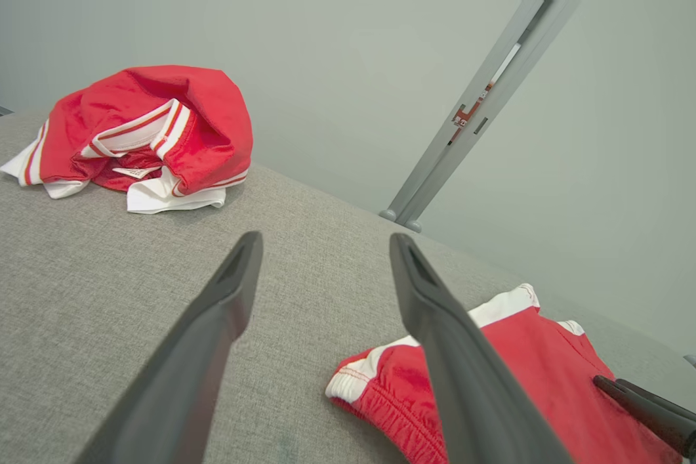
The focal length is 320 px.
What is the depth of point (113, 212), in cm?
24.4
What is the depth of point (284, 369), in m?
0.200
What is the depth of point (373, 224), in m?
0.397
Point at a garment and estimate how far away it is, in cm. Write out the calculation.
Pixel: (145, 135)
Edge pixels: (24, 149), (250, 132)
Size in pixels = √((250 − 24)² + (149 − 132)²) = 227 px
Physical size ≈ 18.4 cm
Distance from the camera = focal length × physical size / size in pixels = 320 × 18.4 / 227 = 25.9 cm
